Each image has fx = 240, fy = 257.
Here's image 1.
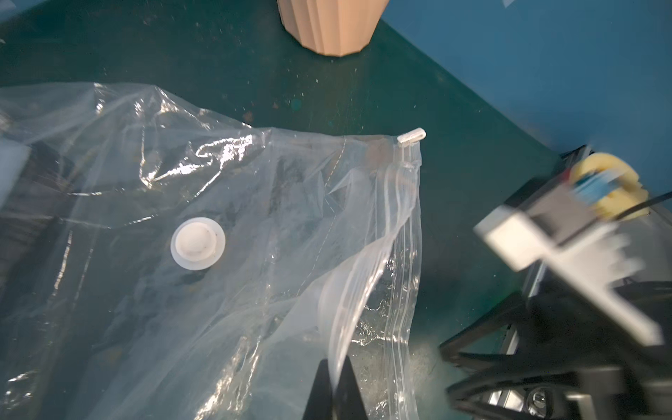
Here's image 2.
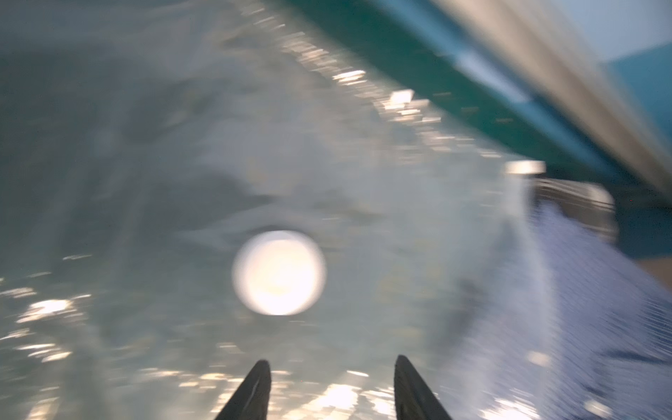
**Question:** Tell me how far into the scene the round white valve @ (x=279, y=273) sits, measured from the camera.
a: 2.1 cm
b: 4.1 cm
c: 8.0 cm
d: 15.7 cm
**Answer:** d

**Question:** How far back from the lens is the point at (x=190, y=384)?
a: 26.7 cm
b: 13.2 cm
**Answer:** b

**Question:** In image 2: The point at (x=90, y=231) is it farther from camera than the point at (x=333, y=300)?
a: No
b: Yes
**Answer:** a

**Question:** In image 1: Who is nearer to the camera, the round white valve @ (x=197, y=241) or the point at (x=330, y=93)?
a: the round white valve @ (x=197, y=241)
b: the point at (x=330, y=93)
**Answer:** a

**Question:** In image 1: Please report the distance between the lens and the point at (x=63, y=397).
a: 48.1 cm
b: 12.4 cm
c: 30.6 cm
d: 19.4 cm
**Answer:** d

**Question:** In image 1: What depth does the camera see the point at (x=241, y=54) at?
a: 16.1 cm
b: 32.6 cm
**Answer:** b

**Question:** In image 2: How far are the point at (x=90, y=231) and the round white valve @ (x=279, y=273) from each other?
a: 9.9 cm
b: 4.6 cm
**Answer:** a

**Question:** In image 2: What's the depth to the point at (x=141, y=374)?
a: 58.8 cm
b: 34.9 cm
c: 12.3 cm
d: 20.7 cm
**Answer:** c

